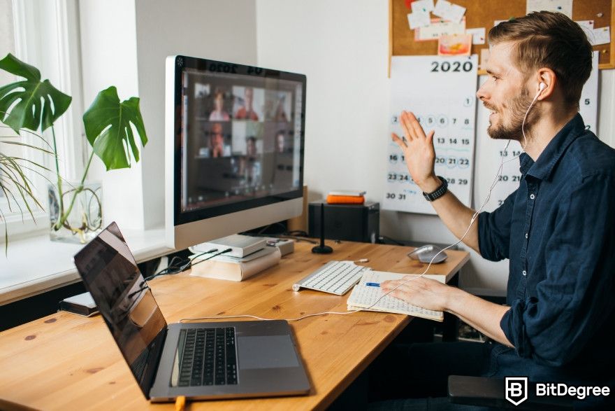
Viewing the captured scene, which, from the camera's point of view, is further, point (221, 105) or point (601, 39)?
point (601, 39)

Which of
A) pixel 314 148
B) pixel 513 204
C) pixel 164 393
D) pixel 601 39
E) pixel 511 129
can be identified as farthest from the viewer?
pixel 314 148

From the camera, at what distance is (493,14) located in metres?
2.14

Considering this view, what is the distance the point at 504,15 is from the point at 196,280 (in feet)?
4.97

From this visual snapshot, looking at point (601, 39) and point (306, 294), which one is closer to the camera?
point (306, 294)

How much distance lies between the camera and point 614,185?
1.10 meters

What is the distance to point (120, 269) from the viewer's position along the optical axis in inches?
42.3

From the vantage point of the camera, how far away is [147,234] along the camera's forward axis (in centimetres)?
199

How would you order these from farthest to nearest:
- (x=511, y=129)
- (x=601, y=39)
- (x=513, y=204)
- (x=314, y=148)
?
(x=314, y=148), (x=601, y=39), (x=513, y=204), (x=511, y=129)

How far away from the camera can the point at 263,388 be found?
0.95 metres

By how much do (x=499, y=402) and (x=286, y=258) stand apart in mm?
1002

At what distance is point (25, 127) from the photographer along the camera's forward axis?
1.52m

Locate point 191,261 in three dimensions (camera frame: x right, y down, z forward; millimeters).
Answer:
(-358, 173, 1724)

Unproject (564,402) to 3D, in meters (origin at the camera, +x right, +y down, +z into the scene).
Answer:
(0.52, 0.40, 1.12)

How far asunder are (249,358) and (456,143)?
1.49 m

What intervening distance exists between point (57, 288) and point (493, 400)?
1.16 meters

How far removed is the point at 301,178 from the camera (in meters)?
2.00

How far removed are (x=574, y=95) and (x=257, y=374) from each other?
3.16 feet

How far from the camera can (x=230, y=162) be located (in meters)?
1.67

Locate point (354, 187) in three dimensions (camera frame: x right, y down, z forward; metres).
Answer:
(0.21, -0.08, 2.52)

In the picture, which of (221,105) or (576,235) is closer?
(576,235)

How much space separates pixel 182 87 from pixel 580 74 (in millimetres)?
966

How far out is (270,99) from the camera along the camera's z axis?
5.90ft
